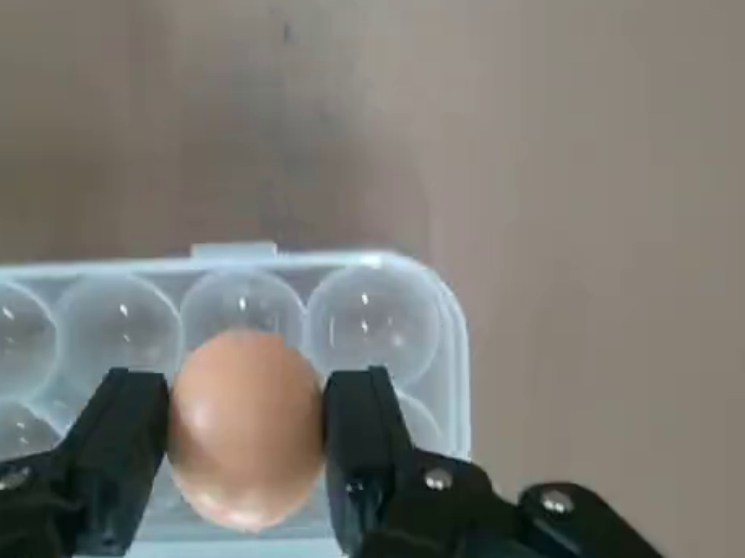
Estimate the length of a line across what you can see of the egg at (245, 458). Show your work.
Real size ≈ 4.0 cm
Endpoints: (245, 330), (245, 531)
Apparent size = 531 - 330 = 201 px
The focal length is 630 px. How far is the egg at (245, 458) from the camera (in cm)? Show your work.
Depth = focal length · real size / apparent size = 630 · 4.0 / 201 = 12.5 cm
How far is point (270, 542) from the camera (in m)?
0.235
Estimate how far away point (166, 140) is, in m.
0.256
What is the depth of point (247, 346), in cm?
13.0
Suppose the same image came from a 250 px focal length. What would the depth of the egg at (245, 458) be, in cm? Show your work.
Depth = focal length · real size / apparent size = 250 · 4.0 / 201 = 5.0 cm
